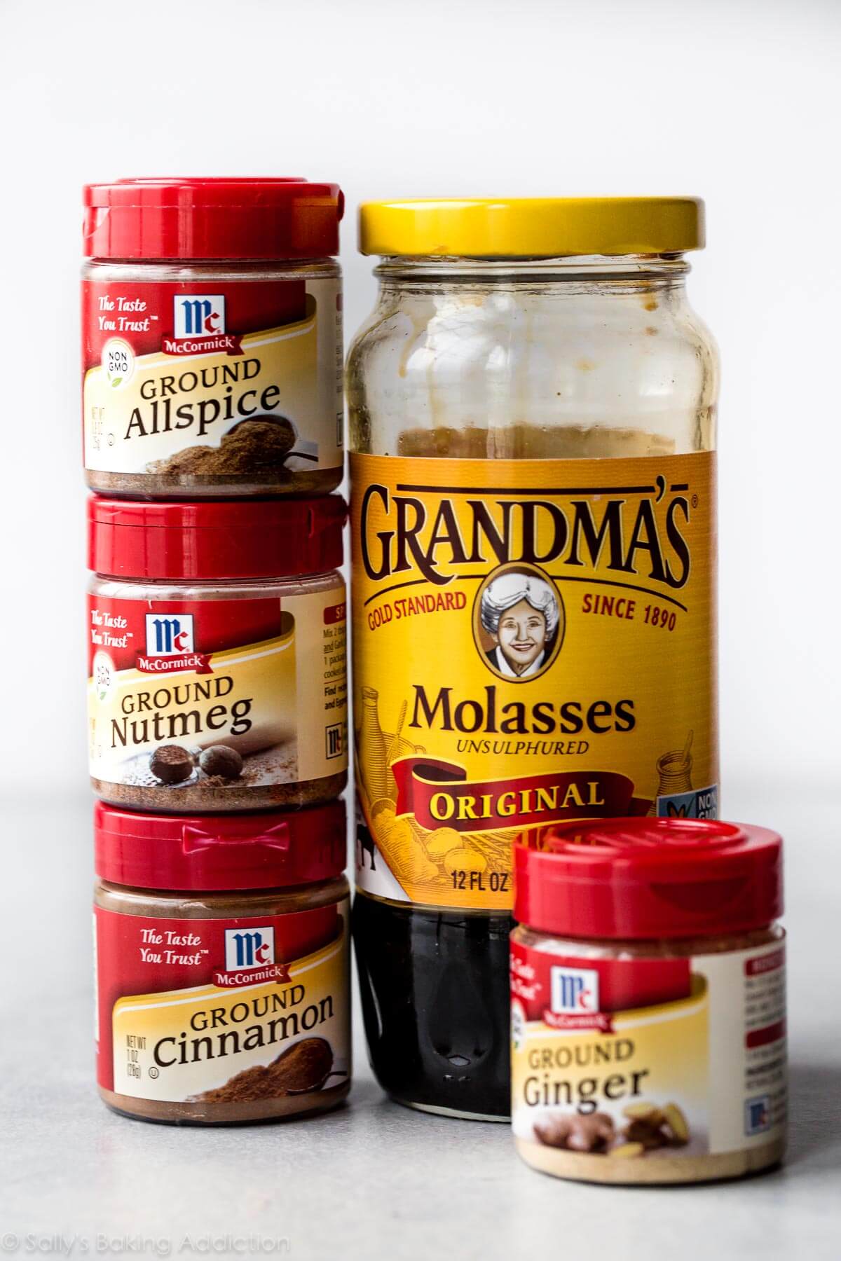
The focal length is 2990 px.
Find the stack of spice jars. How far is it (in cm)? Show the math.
Location: (214, 646)
Edges: (208, 185), (227, 1119)
Apparent span = sqrt((227 - 208)**2 + (1119 - 185)**2) = 934 px
True span ~ 17.8 cm
Depth = focal length * true span / apparent span = 2990 * 17.8 / 934 = 57.0 cm
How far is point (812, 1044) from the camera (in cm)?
63.1
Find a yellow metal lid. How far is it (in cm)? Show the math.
Location: (533, 227)
Edges: (359, 230), (702, 225)
Apparent span = sqrt((702 - 359)**2 + (230 - 225)**2) = 343 px
True span ~ 6.4 cm
Depth = focal length * true span / apparent span = 2990 * 6.4 / 343 = 55.8 cm
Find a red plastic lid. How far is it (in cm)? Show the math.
Location: (648, 879)
Edges: (517, 882), (782, 874)
Apparent span = sqrt((782 - 517)**2 + (882 - 874)**2) = 265 px
True span ~ 4.7 cm
Depth = focal length * true span / apparent span = 2990 * 4.7 / 265 = 53.0 cm
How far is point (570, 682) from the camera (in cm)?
56.5
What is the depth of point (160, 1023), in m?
0.57
